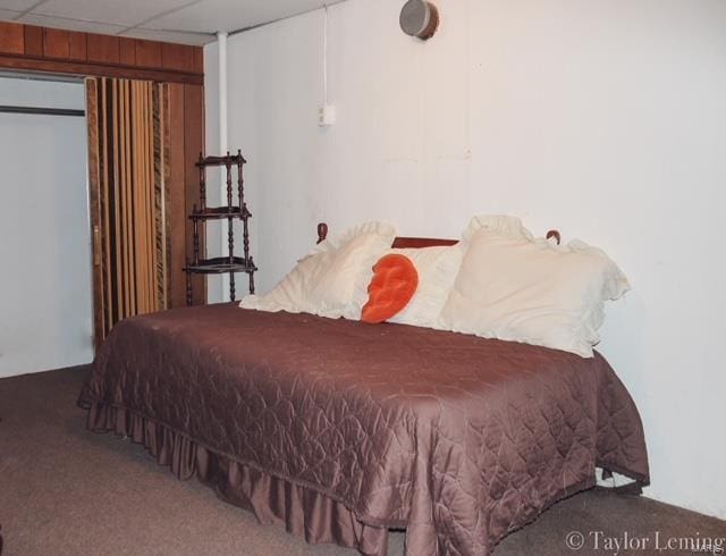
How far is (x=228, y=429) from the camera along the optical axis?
8.45ft

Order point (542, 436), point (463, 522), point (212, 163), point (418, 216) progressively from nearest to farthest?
point (463, 522), point (542, 436), point (418, 216), point (212, 163)

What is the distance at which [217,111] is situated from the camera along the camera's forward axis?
4.68 metres

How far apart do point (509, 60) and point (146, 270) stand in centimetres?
268

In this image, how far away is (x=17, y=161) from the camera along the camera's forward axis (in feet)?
14.8

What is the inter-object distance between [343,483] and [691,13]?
6.28 ft

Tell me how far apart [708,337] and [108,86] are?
3.57 metres

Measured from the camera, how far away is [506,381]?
7.02 ft

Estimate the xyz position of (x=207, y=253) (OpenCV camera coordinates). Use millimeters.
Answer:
(-1020, -159, 4750)

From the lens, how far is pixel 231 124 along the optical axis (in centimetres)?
456

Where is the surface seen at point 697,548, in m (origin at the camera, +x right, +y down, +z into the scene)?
(1.05, 0.85, 2.29)

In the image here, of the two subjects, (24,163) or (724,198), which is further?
(24,163)

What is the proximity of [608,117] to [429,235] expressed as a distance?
1.00 metres

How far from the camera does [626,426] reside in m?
2.56

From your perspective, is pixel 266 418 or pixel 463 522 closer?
pixel 463 522

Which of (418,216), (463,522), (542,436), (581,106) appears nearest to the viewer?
(463,522)

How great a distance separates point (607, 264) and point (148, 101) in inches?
122

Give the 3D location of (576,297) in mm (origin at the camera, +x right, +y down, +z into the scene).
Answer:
(743, 69, 2523)

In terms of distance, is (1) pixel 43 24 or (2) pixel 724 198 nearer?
(2) pixel 724 198

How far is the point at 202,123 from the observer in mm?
4715

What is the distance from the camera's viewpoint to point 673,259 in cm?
254

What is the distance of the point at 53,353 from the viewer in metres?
4.77

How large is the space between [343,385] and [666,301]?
1225mm
